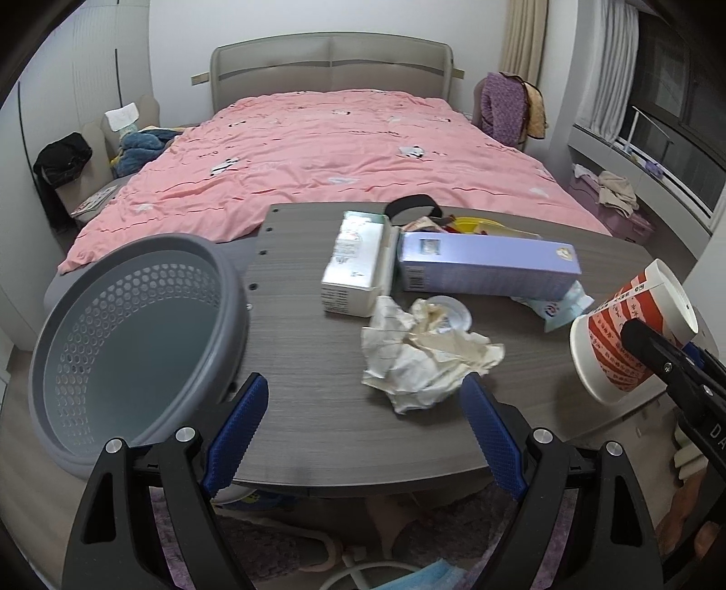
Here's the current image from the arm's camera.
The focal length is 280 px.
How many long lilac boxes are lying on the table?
There is one long lilac box on the table.

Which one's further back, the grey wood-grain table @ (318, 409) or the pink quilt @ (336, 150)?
My answer is the pink quilt.

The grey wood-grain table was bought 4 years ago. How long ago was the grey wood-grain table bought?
4 years ago

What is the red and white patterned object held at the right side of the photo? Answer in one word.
Cup

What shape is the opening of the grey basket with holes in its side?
Round

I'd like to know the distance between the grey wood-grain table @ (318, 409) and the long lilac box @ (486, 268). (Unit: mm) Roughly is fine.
About 156 mm, straight-line.

